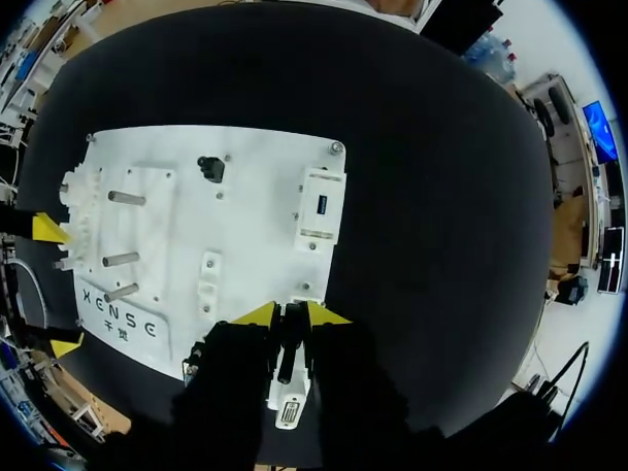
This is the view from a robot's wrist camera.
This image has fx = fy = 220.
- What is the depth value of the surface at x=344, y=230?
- 0.177m
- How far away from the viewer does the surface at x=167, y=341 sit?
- 0.157m
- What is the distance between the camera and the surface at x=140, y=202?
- 0.140m
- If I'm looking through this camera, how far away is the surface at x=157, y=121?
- 0.153m
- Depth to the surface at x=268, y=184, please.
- 0.162m
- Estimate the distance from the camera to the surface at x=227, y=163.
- 0.158m
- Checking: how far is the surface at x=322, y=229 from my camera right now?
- 0.146m
